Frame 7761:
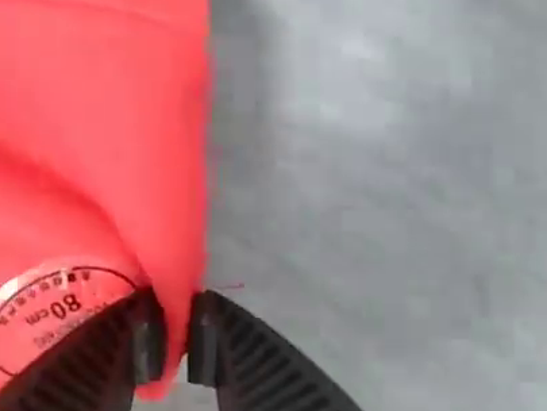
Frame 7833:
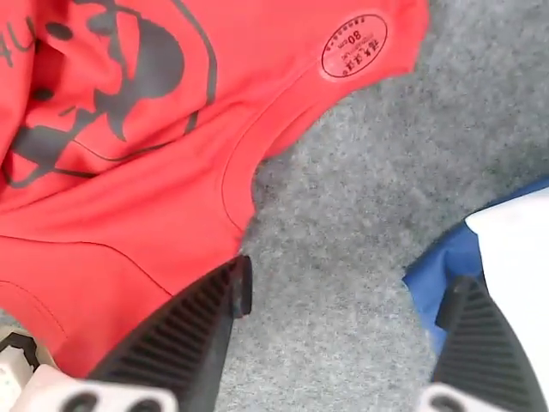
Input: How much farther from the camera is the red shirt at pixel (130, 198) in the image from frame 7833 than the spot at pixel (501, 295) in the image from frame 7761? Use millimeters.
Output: 40 mm
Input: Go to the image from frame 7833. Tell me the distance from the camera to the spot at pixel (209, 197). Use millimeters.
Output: around 223 mm
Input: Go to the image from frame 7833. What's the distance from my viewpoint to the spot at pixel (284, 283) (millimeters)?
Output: around 247 mm
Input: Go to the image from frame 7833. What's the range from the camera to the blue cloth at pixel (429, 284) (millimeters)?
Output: around 227 mm
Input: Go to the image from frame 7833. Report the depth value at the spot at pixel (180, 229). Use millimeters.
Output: around 230 mm
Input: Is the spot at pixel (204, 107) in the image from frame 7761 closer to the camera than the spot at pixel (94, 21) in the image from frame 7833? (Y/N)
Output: Y
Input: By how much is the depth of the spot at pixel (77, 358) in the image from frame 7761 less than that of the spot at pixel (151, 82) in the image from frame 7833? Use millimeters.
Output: 96 mm
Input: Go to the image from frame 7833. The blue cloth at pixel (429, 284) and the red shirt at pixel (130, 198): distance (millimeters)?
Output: around 179 mm
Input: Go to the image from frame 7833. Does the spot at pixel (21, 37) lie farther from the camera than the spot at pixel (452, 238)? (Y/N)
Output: N
